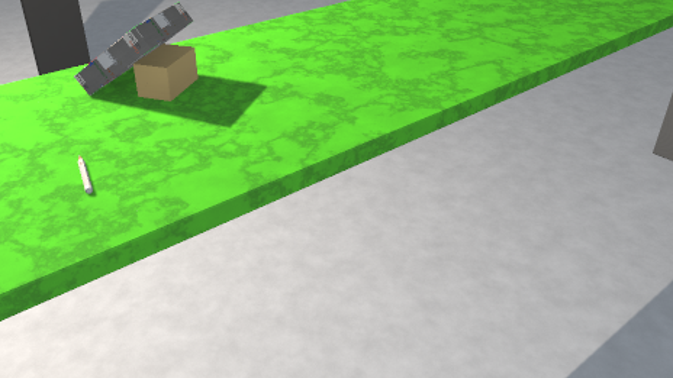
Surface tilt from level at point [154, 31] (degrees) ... 54 degrees
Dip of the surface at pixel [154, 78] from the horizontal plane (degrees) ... 90 degrees
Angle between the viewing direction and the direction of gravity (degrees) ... 56 degrees
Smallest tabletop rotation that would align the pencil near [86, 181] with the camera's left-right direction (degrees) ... 62 degrees
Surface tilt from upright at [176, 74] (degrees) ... 0 degrees
